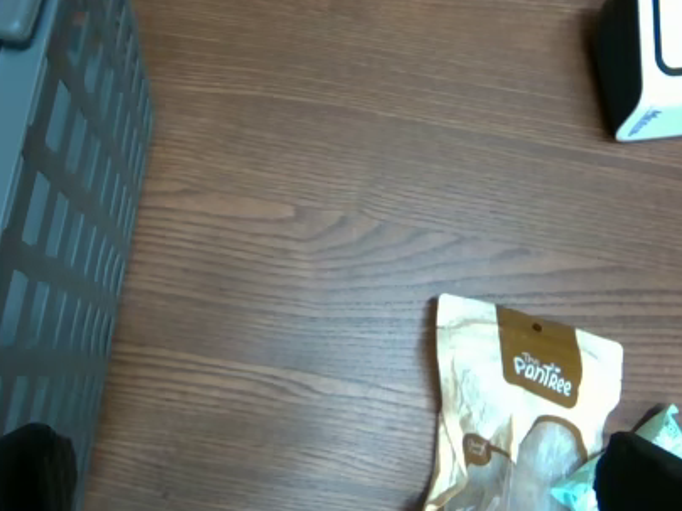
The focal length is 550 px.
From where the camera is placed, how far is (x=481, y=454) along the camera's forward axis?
0.366m

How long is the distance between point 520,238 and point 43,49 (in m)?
0.359

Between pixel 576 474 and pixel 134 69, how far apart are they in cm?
39.2

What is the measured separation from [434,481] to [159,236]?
0.263 meters

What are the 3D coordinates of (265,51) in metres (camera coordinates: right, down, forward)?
(-0.061, -0.165, 0.445)

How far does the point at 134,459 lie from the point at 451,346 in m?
0.231

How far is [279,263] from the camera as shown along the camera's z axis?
0.409 metres

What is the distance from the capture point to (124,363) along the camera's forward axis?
1.250ft

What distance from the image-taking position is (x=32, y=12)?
16.3cm

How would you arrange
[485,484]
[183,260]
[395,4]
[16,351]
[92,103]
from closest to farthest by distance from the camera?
[16,351]
[92,103]
[485,484]
[183,260]
[395,4]

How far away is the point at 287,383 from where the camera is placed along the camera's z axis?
0.391 meters

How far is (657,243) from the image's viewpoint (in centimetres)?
44.7

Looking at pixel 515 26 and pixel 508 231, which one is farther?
pixel 515 26

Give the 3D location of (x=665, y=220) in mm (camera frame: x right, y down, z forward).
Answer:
(266, -29, 452)

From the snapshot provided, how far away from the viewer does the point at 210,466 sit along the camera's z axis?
373 mm

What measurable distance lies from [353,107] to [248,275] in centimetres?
16.0

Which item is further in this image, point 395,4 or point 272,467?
point 395,4

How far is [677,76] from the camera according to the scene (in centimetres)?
40.3

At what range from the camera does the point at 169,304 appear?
39.3 cm

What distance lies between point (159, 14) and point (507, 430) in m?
0.411

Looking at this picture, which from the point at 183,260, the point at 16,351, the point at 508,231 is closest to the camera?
the point at 16,351

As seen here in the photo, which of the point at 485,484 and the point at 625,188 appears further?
the point at 625,188

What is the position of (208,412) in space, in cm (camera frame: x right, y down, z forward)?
(-9.3, 11.0, 38.1)
